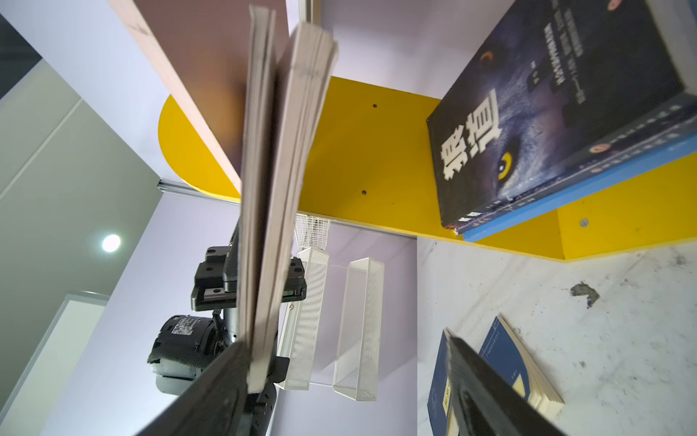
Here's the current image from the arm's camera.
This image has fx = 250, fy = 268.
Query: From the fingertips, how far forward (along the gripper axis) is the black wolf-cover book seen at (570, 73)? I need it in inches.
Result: approx. 4.2in
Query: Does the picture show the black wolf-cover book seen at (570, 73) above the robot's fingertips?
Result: yes
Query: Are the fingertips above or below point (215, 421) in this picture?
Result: above
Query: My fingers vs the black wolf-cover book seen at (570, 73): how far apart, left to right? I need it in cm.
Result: 14.1cm right
